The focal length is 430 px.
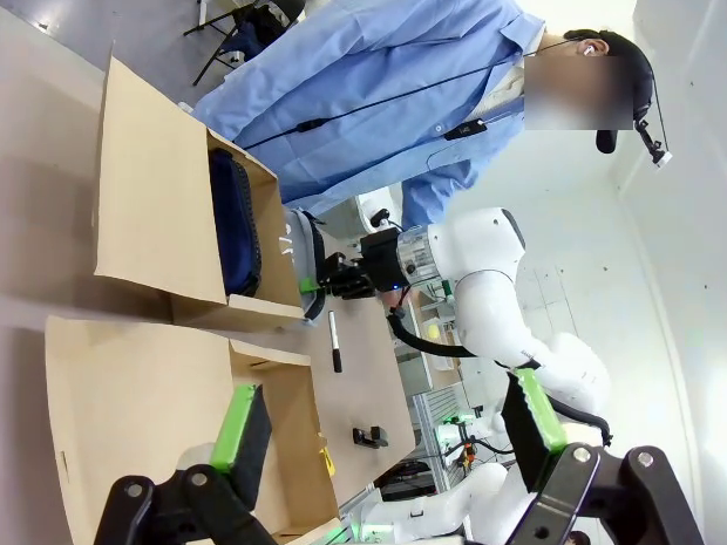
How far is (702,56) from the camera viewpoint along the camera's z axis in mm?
1558

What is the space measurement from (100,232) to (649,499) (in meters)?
0.350

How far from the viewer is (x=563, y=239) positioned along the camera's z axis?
328.9 cm

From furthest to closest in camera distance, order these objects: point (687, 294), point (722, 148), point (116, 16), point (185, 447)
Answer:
point (687, 294), point (722, 148), point (116, 16), point (185, 447)

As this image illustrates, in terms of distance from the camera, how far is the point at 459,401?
6.746 ft

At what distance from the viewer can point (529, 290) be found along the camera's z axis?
3290mm

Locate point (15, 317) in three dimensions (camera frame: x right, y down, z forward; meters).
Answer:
(-0.297, 0.037, 0.275)

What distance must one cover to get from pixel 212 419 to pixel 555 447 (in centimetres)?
34.4

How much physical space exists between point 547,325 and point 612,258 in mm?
801

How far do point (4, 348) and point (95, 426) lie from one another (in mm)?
107

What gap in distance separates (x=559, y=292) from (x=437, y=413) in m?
1.863

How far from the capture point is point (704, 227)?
6.823ft

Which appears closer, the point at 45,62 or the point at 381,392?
the point at 45,62

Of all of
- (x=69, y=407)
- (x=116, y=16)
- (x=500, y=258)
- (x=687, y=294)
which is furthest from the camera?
(x=687, y=294)

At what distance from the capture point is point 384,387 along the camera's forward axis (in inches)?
42.59

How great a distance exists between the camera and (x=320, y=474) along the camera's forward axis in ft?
1.762

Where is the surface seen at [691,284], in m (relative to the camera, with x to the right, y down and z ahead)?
(2.297, 0.074, 2.358)

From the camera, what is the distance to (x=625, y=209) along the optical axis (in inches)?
124.58

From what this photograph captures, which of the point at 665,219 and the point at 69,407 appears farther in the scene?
the point at 665,219

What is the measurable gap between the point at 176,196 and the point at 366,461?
675mm

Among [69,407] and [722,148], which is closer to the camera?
[69,407]

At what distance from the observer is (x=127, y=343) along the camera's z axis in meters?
0.316

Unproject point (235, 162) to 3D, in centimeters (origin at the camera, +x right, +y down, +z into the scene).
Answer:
(-18.5, -15.9, 58.2)
